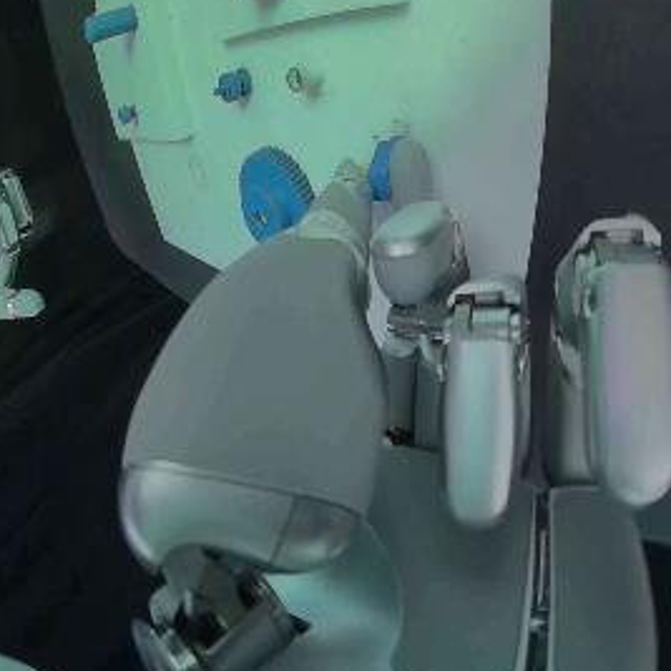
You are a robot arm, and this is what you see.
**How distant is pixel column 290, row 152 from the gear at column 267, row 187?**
0.020 m.

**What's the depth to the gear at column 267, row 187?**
0.182 m.

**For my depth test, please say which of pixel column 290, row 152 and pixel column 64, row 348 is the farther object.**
Pixel column 64, row 348.

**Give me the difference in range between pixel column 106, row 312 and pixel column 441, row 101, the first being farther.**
0.723 m.

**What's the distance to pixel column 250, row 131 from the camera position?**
0.189 m.

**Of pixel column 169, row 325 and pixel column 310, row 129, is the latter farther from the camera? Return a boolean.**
False

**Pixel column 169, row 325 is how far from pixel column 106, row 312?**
0.278 m.

